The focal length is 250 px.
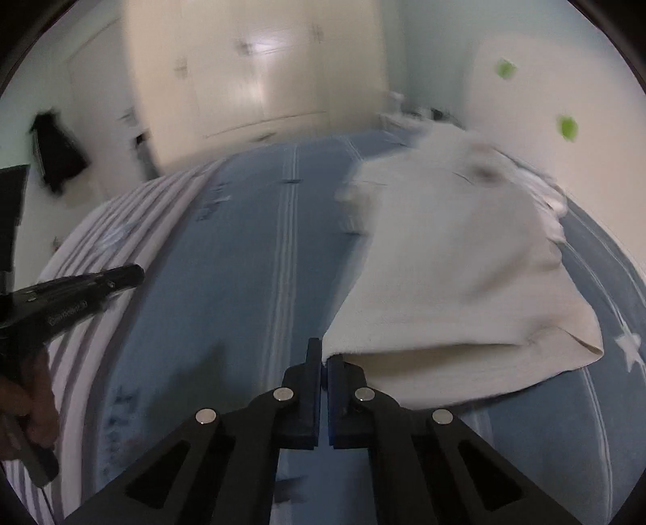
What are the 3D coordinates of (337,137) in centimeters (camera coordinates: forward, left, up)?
(68.9, -4.8, 44.1)

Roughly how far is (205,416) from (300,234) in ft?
0.994

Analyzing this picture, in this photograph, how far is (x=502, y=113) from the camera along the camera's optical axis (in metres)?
0.559

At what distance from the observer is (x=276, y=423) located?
6.7cm

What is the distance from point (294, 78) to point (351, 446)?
1.410 meters

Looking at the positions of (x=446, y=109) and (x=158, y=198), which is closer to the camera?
(x=158, y=198)

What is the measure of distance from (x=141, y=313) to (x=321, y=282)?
0.820ft

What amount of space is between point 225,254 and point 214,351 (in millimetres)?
154

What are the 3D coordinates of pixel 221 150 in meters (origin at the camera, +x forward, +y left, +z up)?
(1.200, 0.568, 0.724)

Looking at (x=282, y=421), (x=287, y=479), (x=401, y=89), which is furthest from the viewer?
(x=401, y=89)

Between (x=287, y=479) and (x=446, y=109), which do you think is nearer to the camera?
(x=287, y=479)

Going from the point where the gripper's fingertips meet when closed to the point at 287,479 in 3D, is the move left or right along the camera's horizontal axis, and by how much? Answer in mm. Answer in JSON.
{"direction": "left", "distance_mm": 27}

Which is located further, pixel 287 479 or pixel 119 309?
pixel 119 309

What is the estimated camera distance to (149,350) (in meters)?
0.233

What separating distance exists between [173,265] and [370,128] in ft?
4.191

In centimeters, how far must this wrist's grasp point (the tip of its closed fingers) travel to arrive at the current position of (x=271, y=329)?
12.7

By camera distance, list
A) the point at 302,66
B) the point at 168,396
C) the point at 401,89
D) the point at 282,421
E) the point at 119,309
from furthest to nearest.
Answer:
the point at 401,89 → the point at 302,66 → the point at 119,309 → the point at 168,396 → the point at 282,421

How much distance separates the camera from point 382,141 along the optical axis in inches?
24.46

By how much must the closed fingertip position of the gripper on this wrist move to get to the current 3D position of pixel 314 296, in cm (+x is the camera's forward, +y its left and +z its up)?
(13.8, 0.9, 1.7)

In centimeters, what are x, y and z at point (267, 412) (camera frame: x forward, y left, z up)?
(6.9, 1.7, -4.2)

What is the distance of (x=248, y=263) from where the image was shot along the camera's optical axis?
31.8cm

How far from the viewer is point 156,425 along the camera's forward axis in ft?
0.565

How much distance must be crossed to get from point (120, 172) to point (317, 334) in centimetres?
213.7

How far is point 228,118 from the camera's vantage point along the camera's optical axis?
3.518ft

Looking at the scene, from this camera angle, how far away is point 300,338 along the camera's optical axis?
234 millimetres

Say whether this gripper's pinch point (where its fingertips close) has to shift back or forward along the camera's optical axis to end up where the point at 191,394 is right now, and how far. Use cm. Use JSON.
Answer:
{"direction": "forward", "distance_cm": 6.9}

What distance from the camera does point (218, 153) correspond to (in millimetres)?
1204
